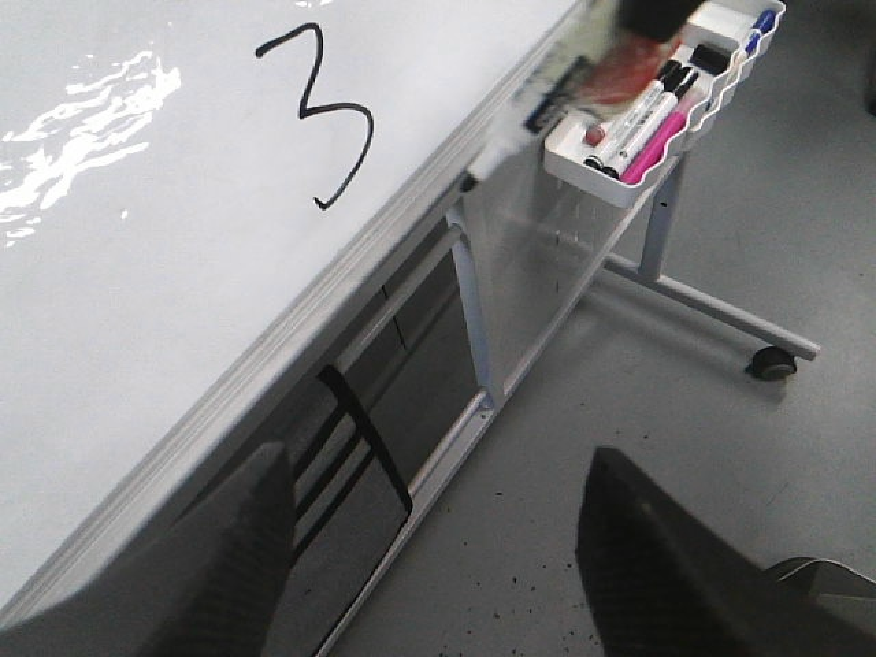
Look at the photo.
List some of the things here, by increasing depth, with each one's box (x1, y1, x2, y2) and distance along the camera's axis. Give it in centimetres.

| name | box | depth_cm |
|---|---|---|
| whiteboard | [0, 0, 572, 606] | 27.4 |
| pink marker | [620, 89, 705, 185] | 52.9 |
| black eraser | [690, 44, 731, 75] | 58.1 |
| blue marker | [745, 10, 776, 56] | 59.7 |
| white plastic tray | [545, 0, 786, 208] | 62.0 |

